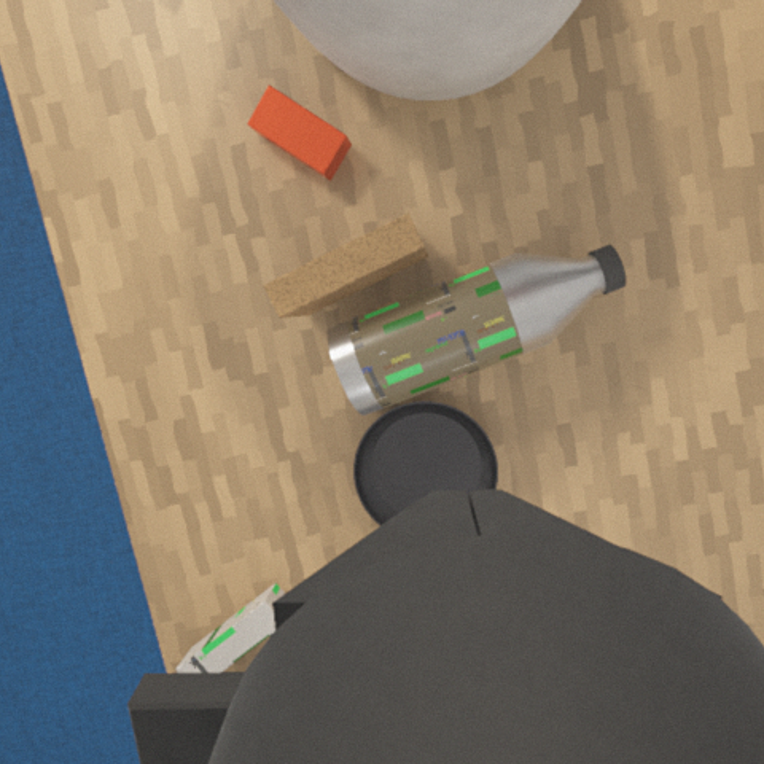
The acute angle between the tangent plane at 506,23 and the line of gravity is 1°.
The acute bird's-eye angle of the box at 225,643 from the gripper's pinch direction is 38°.
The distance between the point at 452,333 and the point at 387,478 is 0.14 m.
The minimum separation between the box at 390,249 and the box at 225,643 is 0.21 m.
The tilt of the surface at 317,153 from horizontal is 0°.
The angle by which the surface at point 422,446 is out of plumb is 90°.
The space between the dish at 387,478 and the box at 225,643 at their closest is 0.10 m.
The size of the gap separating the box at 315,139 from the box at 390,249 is 0.06 m.
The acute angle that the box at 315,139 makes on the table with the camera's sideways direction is 32°.
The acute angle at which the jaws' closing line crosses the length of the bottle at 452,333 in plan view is 21°.
